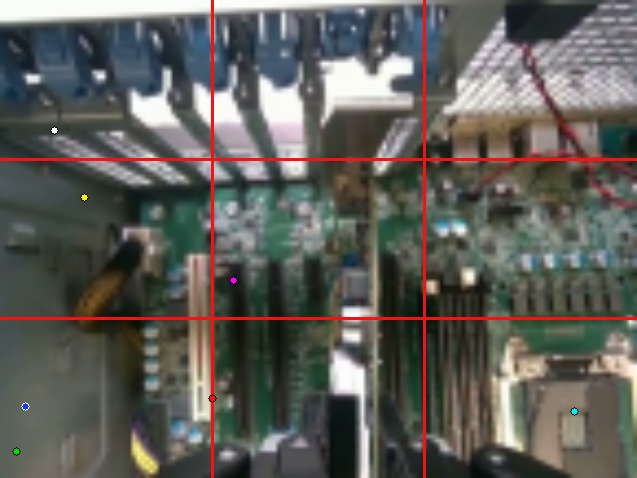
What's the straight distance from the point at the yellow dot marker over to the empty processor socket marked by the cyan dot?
273 mm

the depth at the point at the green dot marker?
145 mm

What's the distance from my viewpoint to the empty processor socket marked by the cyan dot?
231 mm

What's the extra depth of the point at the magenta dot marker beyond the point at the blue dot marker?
82 mm

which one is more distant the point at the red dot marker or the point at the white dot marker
The point at the red dot marker

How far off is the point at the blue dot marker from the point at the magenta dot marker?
108 mm

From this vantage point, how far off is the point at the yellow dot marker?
198 mm

